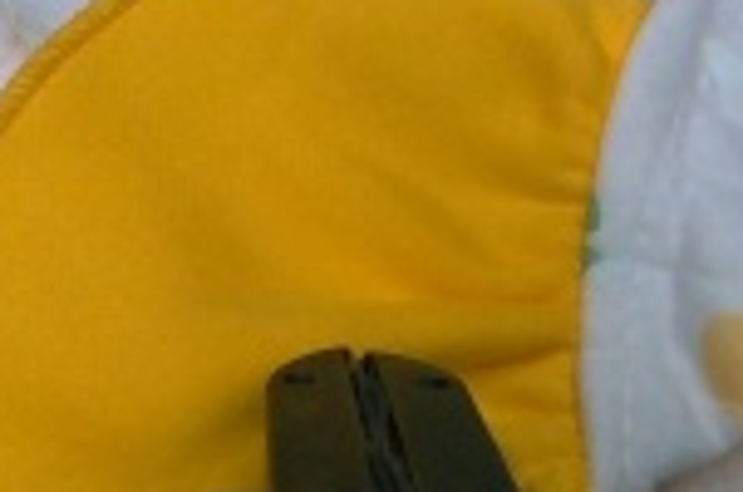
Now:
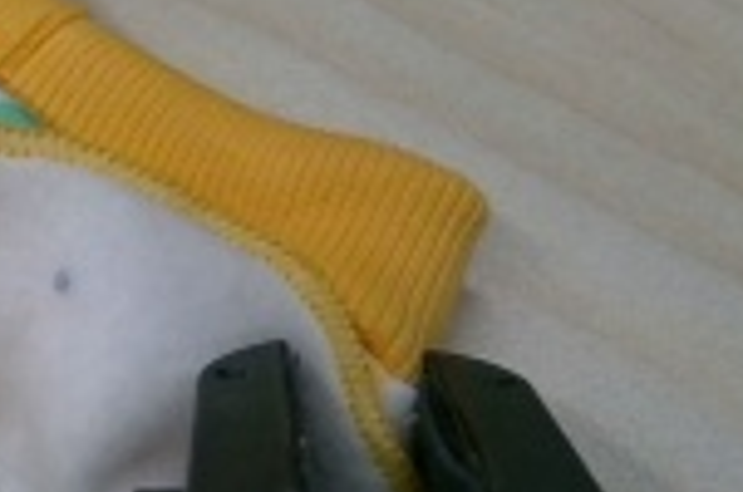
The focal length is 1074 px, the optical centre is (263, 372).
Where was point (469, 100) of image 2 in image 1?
out of view
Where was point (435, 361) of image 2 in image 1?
on the gripper
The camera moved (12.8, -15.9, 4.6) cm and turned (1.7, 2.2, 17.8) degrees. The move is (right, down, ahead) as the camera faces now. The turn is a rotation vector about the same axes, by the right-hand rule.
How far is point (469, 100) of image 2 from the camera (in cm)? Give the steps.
Same point in image 1: out of view, so can't triangulate
Depth by eye ≈ 13.2 cm
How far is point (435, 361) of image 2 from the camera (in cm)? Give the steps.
Same point in image 1: it moves with the camera, so can't triangulate
Depth by eye ≈ 9.3 cm
